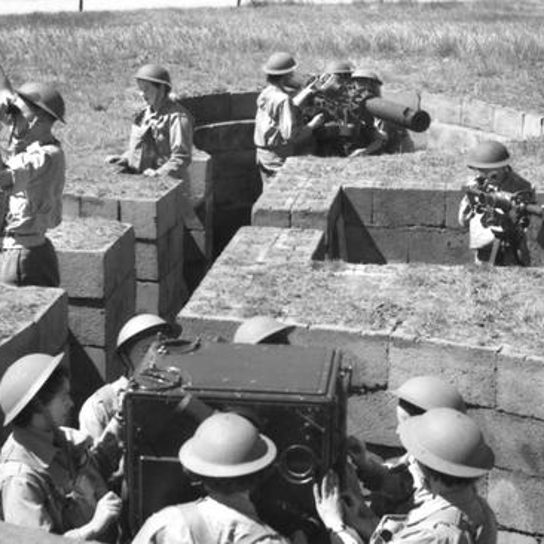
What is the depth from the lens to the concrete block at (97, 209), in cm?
1021.9
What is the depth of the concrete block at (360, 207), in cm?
1075.0
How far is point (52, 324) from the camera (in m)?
7.893
